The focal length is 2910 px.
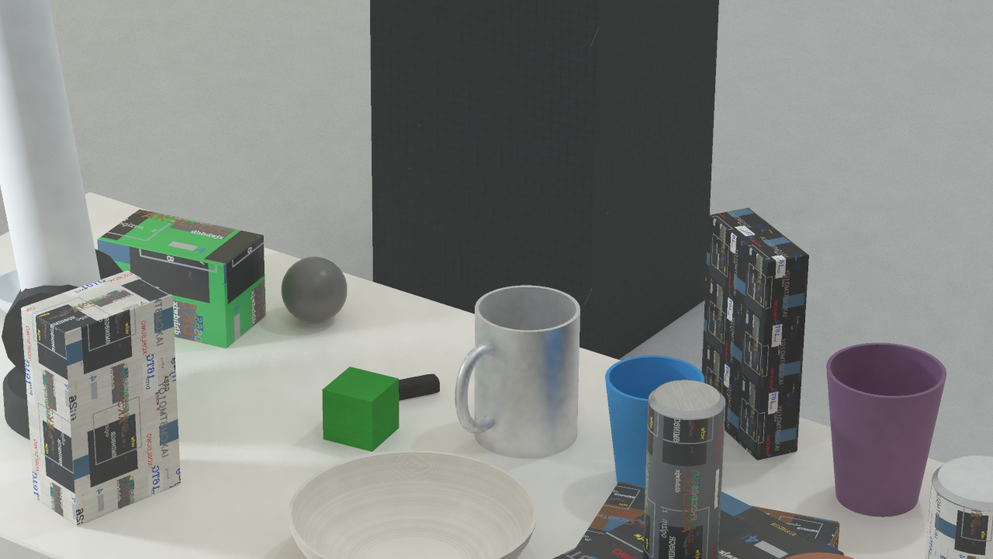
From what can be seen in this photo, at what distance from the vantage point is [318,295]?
246.2 centimetres

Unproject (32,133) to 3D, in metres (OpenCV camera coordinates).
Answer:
(-0.352, -0.111, 2.205)

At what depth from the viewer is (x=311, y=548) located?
6.782 ft

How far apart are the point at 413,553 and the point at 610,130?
1873 millimetres

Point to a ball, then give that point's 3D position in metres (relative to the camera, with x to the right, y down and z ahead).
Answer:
(314, 289), at (-0.154, 0.009, 2.461)

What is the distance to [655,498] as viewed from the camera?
2.01 meters

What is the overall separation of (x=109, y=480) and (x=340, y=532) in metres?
0.18

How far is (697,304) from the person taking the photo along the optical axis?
14.145 ft

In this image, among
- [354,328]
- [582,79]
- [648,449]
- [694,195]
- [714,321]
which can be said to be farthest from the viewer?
[694,195]

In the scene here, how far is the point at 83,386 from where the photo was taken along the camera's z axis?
2.14m

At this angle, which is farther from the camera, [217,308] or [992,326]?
[992,326]

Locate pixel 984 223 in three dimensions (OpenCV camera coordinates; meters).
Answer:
(0.770, -0.088, 4.590)

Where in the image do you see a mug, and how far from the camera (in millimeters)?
(523, 373), 2252 millimeters

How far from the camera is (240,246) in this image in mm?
2451

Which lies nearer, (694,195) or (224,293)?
(224,293)

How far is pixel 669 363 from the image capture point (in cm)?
224.5

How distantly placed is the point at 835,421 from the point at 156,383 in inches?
20.17

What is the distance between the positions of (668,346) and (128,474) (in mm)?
2063

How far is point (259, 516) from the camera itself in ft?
7.22
